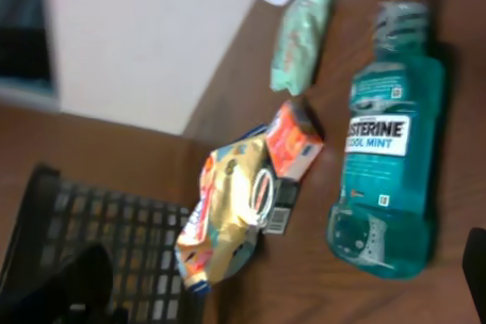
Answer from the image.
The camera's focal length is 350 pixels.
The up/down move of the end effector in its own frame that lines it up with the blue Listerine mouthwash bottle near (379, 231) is 6.0 cm down.
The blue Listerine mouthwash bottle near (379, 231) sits 19.9 cm from the camera.
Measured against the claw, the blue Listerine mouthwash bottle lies right.
